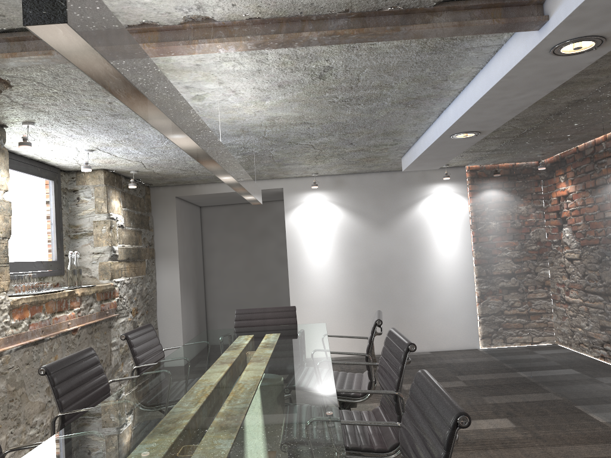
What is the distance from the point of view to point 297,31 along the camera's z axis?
207 centimetres

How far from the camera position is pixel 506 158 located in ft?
16.3

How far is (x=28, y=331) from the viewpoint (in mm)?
3401

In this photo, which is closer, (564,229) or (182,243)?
(564,229)

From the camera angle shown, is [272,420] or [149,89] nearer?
[149,89]

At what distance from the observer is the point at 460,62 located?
8.79 ft

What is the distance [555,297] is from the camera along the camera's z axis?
4.12 metres

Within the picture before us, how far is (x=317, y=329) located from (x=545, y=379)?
215 centimetres

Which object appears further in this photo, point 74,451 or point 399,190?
point 399,190

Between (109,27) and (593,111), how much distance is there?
129 inches

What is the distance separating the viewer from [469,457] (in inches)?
120

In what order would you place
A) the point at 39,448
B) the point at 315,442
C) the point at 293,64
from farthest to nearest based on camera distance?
the point at 293,64, the point at 39,448, the point at 315,442

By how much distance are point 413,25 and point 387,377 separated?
4.87 ft

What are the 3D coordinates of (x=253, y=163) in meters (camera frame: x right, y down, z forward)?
(-0.50, -0.64, 5.17)

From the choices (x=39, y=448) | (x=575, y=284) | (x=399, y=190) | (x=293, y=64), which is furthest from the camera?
(x=399, y=190)

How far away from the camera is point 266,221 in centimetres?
766

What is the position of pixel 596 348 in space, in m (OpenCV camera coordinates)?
(1.96, 0.80, 3.55)

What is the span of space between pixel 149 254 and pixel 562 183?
4.31m

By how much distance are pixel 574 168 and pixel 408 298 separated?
2.88 meters

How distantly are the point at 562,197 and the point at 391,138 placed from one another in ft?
4.56

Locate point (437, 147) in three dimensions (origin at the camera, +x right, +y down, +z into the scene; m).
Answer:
(1.06, -0.65, 4.23)

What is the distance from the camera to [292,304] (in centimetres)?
624

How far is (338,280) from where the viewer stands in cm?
624
